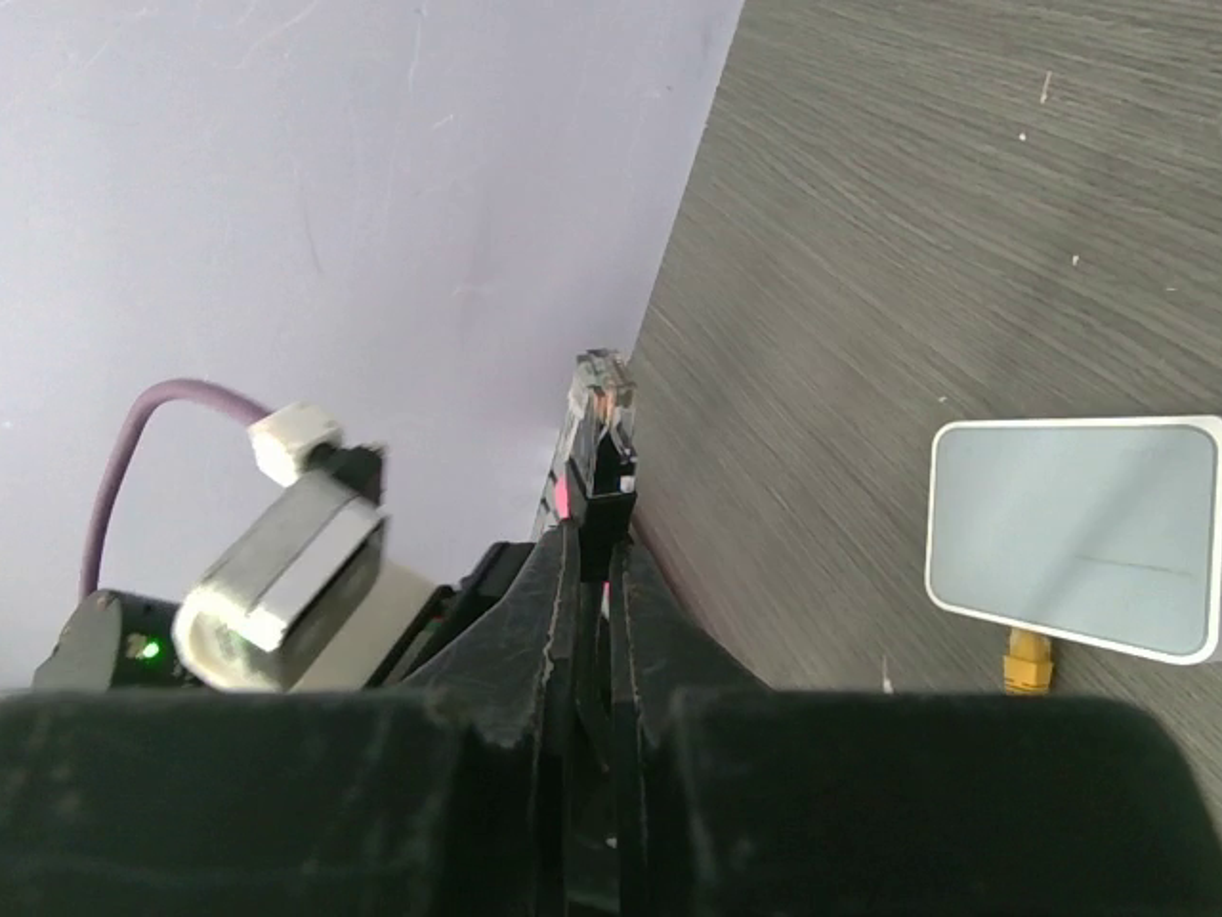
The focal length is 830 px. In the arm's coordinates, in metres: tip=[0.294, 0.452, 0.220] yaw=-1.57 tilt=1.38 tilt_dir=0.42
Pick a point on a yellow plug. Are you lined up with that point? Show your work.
Yellow plug: at (1028, 663)
Where the gripper would land if it went straight down: (1195, 589)
Offset right in the picture ~ -0.066 m
Offset up in the picture ~ -0.020 m
Picture right, in the arm's axes = (cos(yaw), sin(yaw)) = (cos(-1.57), sin(-1.57)) = (0.001, -1.000)
Picture up, in the arm's axes = (-sin(yaw), cos(yaw)) = (1.000, 0.001)
Move = offset right * picture right + offset up * picture up = -0.066 * (0.001, -1.000) + (-0.020) * (1.000, 0.001) = (-0.020, 0.066) m
Goal = tip + move = (0.294, 0.452) + (-0.020, 0.066) = (0.274, 0.518) m
Length of the move = sqrt((-0.020)**2 + 0.066**2) = 0.069 m
Lined up (within 0.02 m)? 0.069 >= 0.02, so no
